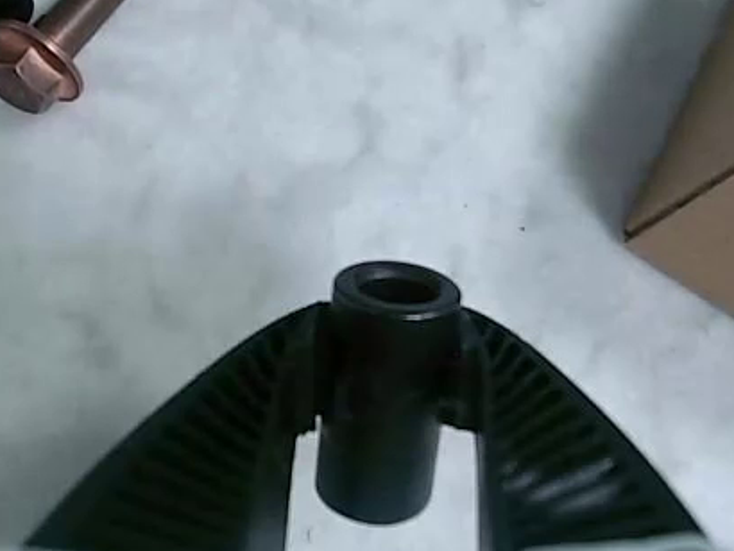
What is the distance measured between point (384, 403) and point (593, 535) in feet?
0.15

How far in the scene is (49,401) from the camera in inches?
6.07

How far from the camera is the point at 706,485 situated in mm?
175

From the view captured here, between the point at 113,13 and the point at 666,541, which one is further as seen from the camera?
the point at 113,13

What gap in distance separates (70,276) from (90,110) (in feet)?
0.12

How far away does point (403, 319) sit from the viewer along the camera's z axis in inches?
4.66

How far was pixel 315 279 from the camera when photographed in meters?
0.17

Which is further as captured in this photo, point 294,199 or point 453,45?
point 453,45

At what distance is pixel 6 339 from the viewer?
0.511 ft

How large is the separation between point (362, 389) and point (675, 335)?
9.5 cm

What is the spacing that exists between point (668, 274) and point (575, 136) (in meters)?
0.04

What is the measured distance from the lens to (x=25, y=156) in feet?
0.55

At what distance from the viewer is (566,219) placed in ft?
0.62

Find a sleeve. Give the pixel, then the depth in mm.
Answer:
(380, 466), 127 mm

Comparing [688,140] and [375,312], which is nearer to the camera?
[375,312]

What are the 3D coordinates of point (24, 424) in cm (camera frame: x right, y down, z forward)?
(-6.1, 2.6, 15.2)

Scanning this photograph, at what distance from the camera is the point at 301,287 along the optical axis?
0.558 feet

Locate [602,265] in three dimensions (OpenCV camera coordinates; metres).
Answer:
(0.055, -0.002, 0.186)
